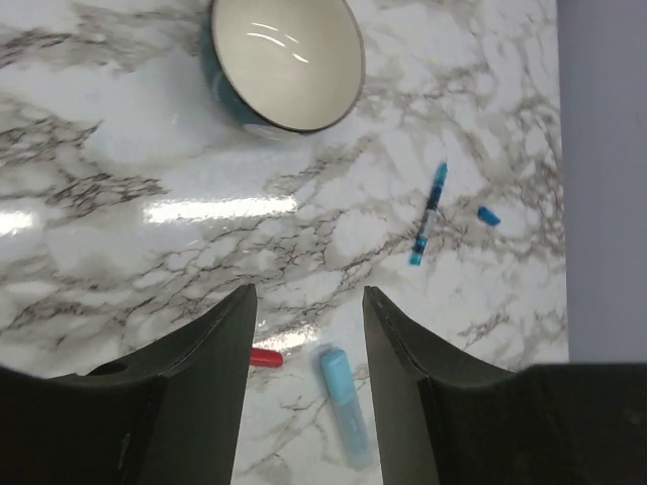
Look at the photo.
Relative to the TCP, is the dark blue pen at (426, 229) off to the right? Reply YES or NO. YES
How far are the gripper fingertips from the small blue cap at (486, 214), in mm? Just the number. 374
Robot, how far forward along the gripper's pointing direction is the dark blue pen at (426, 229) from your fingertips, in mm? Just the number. 192
